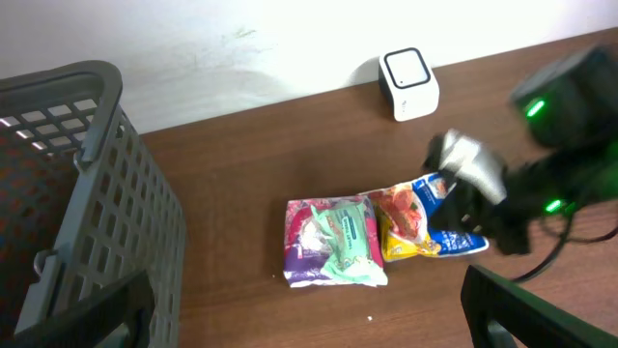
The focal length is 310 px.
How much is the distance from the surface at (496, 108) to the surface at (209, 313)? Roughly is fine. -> 629 millimeters
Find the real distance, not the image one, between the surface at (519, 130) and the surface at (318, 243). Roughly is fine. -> 437 millimeters
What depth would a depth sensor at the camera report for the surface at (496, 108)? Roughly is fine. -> 608 millimeters
